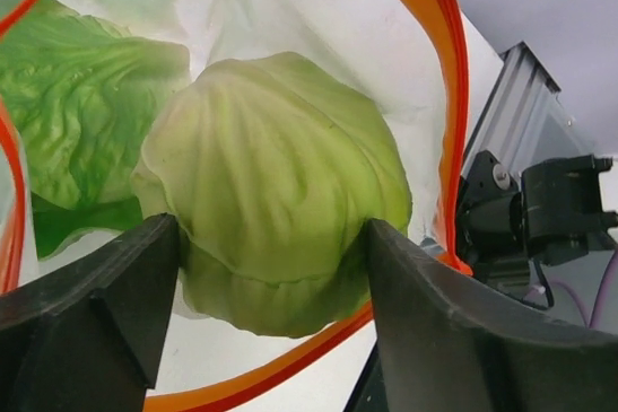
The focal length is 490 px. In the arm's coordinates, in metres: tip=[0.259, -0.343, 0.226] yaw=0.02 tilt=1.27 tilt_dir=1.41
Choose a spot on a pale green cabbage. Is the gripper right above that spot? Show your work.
Pale green cabbage: pixel (276, 167)
Where the gripper would land: (271, 225)
Error right in the picture ≈ -0.011 m
Error up in the picture ≈ 0.009 m
Picture right, in the arm's axes = (cos(yaw), sin(yaw)) = (cos(0.02), sin(0.02)) = (1.000, 0.020)
Picture up, in the arm's axes = (-sin(yaw), cos(yaw)) = (-0.020, 1.000)
Move = error right · picture right + error up · picture up = -0.011 · (1.000, 0.020) + 0.009 · (-0.020, 1.000) = (-0.011, 0.009) m
New position = tip + move = (0.259, -0.343) + (-0.011, 0.009) = (0.248, -0.334) m
Length of the move = √((-0.011)² + 0.009²) = 0.014 m
Lined up (within 0.02 m)? 0.014 < 0.02, so yes
